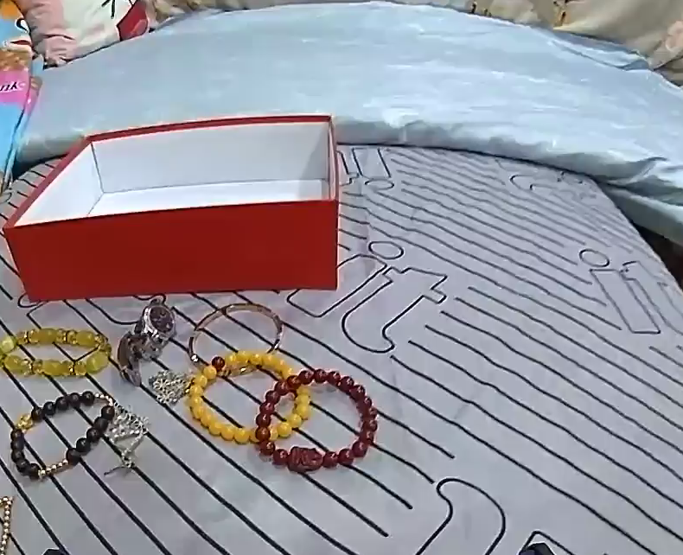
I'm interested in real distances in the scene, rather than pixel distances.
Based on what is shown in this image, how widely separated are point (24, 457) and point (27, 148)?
46.9 cm

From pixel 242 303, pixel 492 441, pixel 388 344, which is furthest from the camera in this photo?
pixel 242 303

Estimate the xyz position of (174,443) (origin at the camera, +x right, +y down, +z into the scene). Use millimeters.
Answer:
(-85, 82, 254)

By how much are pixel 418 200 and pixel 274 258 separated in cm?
17.8

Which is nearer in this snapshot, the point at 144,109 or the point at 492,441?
the point at 492,441

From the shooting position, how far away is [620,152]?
1.869 ft

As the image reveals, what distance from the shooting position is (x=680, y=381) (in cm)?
30.0

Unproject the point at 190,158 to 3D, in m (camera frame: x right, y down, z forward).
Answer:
(-0.136, -0.116, 0.481)

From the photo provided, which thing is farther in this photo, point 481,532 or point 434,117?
point 434,117

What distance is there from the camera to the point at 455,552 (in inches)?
8.18

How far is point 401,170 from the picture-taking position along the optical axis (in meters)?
0.53

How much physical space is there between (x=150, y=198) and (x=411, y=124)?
11.00 inches

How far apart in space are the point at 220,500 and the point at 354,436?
0.248 ft

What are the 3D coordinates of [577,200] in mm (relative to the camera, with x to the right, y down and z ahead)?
(238, -89, 510)

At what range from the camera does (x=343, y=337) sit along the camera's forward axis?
12.66 inches

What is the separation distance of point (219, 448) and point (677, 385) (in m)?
0.29

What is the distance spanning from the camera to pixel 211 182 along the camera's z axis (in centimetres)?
49.6

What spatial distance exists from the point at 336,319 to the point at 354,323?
12 mm

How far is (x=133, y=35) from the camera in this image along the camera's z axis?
43.15 inches

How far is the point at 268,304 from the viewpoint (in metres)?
0.35

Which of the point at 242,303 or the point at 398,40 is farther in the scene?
the point at 398,40

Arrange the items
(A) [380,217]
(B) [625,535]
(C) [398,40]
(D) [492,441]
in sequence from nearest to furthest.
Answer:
1. (B) [625,535]
2. (D) [492,441]
3. (A) [380,217]
4. (C) [398,40]

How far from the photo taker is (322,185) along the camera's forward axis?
0.49 m
